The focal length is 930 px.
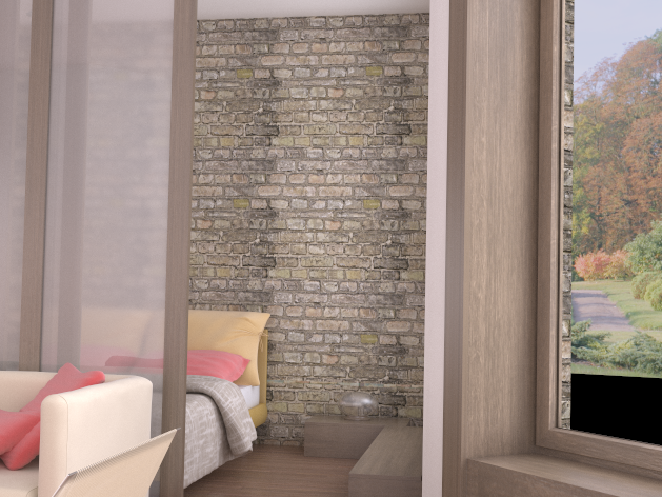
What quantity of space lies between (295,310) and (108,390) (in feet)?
11.5

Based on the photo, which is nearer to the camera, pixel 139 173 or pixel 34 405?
pixel 34 405

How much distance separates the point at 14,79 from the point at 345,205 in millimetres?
3047

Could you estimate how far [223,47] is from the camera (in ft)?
23.6

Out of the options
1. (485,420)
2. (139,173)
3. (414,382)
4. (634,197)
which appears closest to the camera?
(634,197)

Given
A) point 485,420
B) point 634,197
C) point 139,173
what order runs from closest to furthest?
1. point 634,197
2. point 485,420
3. point 139,173

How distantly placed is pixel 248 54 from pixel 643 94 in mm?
4175

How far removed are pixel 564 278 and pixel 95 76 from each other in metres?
2.31

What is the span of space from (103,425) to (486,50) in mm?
2135

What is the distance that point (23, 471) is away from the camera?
3477 millimetres

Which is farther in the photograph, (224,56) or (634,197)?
(224,56)

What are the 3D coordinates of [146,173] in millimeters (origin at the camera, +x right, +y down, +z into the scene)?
(-844, -344, 4267)

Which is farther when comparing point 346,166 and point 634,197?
point 346,166

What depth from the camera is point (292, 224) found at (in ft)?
23.1

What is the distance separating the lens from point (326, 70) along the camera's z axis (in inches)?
278

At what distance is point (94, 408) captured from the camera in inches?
134

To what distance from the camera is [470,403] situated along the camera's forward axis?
12.3ft

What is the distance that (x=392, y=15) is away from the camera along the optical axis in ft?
23.0

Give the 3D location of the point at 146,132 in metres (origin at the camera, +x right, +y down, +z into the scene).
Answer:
(-0.85, -0.53, 4.28)

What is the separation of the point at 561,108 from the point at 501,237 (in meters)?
0.59

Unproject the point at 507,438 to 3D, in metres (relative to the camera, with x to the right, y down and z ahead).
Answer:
(0.73, 0.78, 3.84)

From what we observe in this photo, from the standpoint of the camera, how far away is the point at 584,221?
3737 mm

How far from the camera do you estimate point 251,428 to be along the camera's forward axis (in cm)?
574
